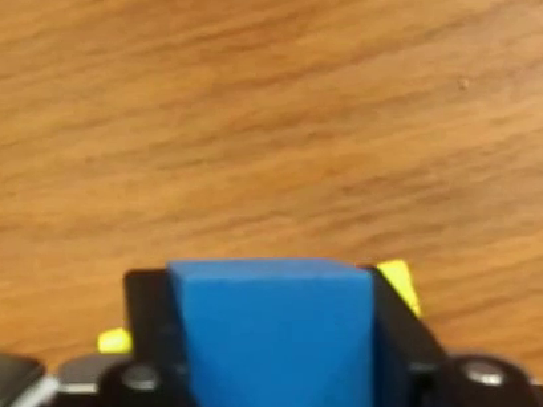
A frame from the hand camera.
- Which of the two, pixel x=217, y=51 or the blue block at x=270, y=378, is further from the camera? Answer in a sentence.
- Between pixel x=217, y=51 and the blue block at x=270, y=378, the greater distance from the camera belongs to pixel x=217, y=51.
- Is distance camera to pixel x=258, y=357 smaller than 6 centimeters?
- no
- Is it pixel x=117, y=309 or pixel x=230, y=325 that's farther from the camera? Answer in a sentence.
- Measured from the camera, the farther of pixel x=117, y=309 and pixel x=230, y=325 is pixel x=117, y=309.
